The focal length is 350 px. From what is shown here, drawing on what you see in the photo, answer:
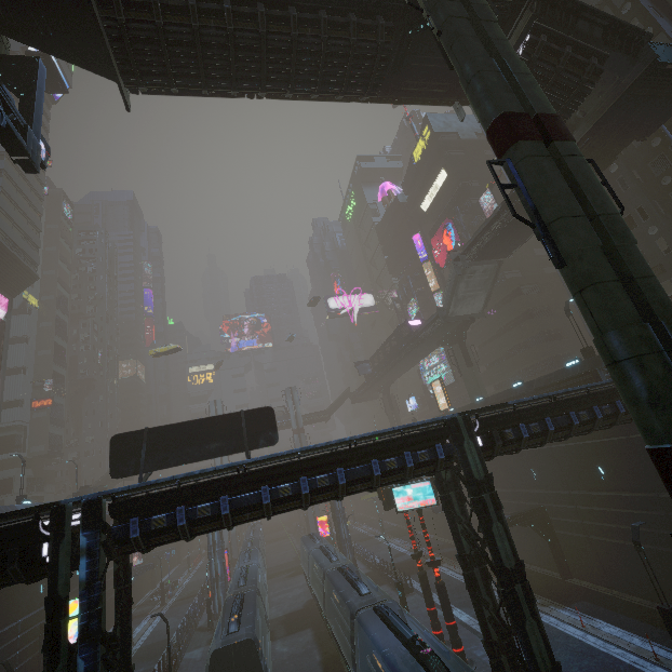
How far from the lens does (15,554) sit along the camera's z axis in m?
9.73

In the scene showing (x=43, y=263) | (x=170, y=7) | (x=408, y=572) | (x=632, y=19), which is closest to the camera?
(x=170, y=7)

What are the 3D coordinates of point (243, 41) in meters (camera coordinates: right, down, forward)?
(-3.77, -12.00, 14.16)

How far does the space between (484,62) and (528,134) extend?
121 inches

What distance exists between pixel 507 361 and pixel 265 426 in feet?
118

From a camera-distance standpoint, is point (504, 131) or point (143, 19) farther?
point (143, 19)

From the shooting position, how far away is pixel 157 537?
35.5 feet

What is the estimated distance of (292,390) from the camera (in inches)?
2639

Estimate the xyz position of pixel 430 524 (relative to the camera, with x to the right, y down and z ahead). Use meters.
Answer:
(12.72, 25.38, 46.41)

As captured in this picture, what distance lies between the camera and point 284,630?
3042cm

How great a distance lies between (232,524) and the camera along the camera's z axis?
1174cm

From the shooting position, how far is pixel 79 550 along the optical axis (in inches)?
435

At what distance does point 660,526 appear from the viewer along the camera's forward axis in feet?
62.9

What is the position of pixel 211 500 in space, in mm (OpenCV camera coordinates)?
(-4296, 5687, 11836)

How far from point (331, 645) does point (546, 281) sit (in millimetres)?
42788

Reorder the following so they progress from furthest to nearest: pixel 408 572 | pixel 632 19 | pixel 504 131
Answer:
pixel 408 572 > pixel 632 19 > pixel 504 131

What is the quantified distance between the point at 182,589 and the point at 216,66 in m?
60.5

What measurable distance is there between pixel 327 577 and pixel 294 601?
18.4 m

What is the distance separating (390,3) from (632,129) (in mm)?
17119

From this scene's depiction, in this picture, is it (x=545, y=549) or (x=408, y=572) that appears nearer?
(x=545, y=549)

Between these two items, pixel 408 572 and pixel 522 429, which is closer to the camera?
pixel 522 429

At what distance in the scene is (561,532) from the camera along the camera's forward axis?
84.4 feet

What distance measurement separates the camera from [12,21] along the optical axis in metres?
14.8
